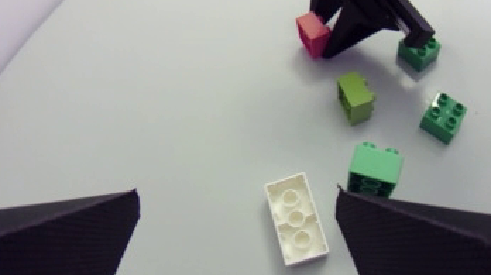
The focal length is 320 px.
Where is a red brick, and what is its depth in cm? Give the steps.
Location: (313, 33)
Edges: (304, 13), (323, 50)
Apparent span = sqrt((323 - 304)**2 + (50 - 13)**2) = 42 px
Actual span ~ 3.9 cm
Depth = focal length * actual span / apparent span = 320 * 3.9 / 42 = 29.7 cm
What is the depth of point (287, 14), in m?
0.351
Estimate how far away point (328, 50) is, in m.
0.289
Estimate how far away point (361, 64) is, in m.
0.290
